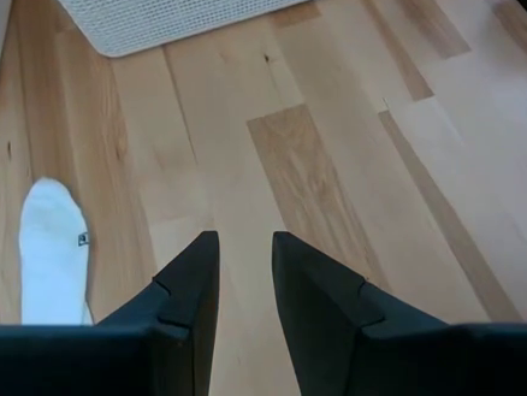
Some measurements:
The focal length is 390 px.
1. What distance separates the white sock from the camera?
26.4 cm
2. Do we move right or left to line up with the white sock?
left
